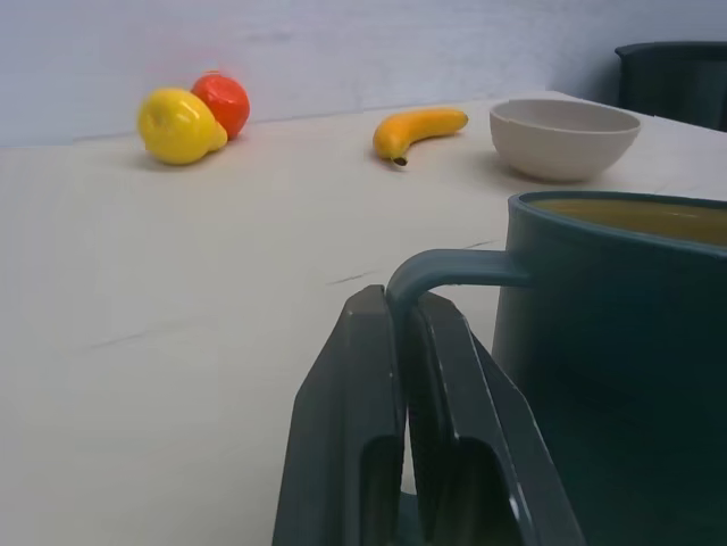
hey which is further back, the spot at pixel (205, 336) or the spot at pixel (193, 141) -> spot at pixel (193, 141)
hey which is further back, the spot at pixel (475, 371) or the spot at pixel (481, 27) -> spot at pixel (481, 27)
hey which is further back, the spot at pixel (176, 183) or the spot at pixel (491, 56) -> spot at pixel (491, 56)
